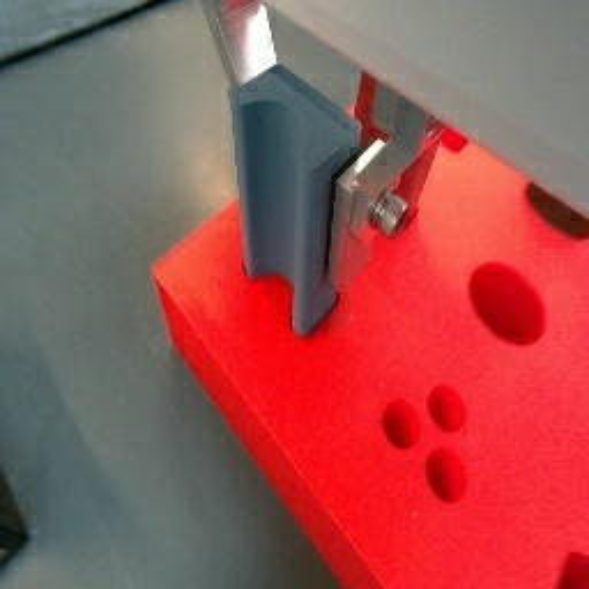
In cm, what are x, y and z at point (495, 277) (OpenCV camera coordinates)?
(10.7, -0.7, 18.4)

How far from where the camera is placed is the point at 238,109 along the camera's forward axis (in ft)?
0.377

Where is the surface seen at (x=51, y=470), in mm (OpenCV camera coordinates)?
(-113, 63, 170)

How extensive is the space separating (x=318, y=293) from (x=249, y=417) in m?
0.049

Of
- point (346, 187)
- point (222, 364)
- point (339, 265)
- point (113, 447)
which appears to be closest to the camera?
point (346, 187)

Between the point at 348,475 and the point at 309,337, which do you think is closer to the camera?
the point at 348,475

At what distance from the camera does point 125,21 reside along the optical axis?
13.85 inches

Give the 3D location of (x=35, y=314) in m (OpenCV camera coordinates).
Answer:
(-0.146, 0.009, 0.206)

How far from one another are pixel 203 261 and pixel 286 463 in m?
0.078

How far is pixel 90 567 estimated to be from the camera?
155mm

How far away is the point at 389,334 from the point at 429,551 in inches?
2.50

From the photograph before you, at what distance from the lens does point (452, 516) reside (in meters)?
0.126

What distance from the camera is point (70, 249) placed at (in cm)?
22.7

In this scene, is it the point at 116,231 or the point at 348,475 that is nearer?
the point at 348,475

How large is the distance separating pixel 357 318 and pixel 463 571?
79 mm

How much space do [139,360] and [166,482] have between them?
0.177ft

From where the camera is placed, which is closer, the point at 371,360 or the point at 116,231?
the point at 371,360

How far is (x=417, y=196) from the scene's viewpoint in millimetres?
181

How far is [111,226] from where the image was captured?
238mm

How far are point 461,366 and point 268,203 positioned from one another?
0.097 m

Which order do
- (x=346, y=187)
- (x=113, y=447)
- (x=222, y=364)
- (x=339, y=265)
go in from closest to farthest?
(x=346, y=187) < (x=339, y=265) < (x=222, y=364) < (x=113, y=447)

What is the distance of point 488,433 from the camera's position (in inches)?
5.52

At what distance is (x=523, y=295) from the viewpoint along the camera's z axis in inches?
7.02
